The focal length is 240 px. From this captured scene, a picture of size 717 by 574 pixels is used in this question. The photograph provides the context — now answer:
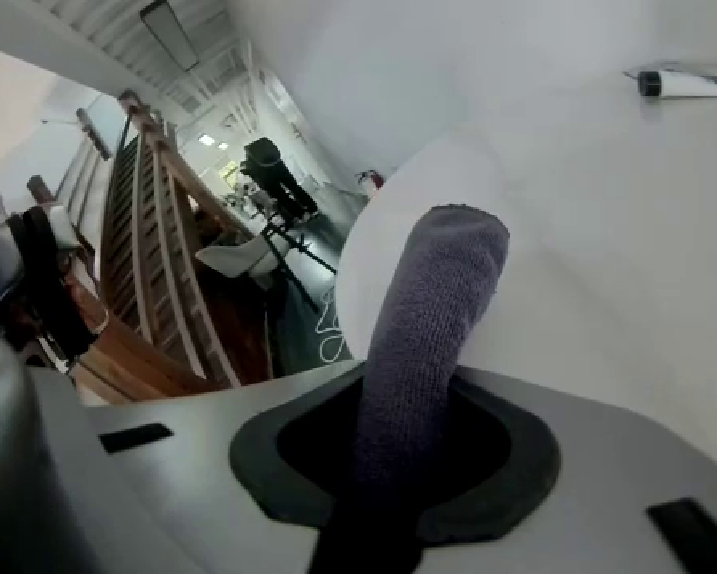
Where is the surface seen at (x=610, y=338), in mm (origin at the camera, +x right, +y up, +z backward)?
(124, -32, -85)

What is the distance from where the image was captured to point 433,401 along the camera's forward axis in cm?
8.0

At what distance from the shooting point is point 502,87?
1.394 ft

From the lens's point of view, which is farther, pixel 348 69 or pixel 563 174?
pixel 348 69

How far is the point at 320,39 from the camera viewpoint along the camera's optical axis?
2.854ft

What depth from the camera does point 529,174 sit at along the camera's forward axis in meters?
0.187

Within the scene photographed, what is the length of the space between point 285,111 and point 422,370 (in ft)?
11.659

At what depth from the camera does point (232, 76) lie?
2782 mm

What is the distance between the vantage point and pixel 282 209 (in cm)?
319.7

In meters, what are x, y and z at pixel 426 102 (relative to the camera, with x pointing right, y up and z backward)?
(0.233, 0.675, -0.710)

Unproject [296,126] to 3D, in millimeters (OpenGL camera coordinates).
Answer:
(-856, 1998, -2694)

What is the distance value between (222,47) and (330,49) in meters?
2.480

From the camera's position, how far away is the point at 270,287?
2024 millimetres

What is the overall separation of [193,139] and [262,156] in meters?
2.179

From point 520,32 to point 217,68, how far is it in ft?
13.190

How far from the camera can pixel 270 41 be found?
1323 mm

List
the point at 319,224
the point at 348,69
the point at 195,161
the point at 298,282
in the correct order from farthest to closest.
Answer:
1. the point at 195,161
2. the point at 319,224
3. the point at 298,282
4. the point at 348,69

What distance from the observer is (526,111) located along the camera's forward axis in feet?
0.859

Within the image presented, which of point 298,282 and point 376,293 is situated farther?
point 298,282

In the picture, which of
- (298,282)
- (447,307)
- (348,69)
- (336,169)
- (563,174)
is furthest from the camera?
(336,169)

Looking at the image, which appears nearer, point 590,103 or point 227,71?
point 590,103

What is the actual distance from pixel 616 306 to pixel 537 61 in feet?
1.922

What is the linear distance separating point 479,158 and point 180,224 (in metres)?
2.059
